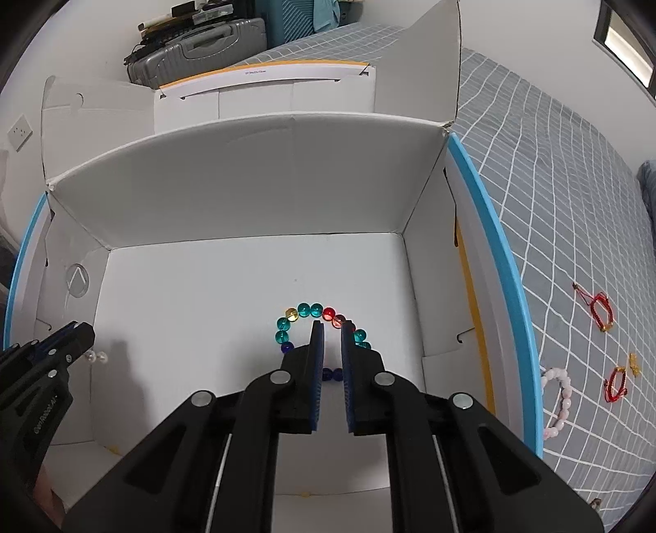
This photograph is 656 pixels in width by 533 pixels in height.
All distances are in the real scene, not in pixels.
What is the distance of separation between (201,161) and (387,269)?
6.64 inches

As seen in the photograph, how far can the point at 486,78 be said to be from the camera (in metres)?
0.536

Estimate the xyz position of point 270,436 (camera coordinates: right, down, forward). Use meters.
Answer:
(-0.017, 0.045, 0.055)

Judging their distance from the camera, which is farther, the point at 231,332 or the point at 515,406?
the point at 231,332

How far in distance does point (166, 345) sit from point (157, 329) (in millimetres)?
18

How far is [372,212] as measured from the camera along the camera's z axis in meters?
0.202

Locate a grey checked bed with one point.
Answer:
[554,205]

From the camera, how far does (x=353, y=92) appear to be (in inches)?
11.73

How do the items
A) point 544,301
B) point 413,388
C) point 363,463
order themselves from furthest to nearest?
point 544,301 → point 363,463 → point 413,388

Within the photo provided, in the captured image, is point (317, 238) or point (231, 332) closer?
point (231, 332)

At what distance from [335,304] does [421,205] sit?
102mm

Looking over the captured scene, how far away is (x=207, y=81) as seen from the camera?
0.858 feet

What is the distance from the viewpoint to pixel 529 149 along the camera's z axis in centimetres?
38.7

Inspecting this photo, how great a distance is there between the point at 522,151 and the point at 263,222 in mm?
517

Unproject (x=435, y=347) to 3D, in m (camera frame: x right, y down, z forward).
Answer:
(0.072, 0.057, 0.164)

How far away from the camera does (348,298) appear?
7.92 inches

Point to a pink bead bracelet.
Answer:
(560, 394)

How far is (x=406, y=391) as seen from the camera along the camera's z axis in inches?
2.80

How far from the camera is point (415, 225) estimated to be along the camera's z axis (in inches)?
7.73

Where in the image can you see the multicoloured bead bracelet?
(306, 310)
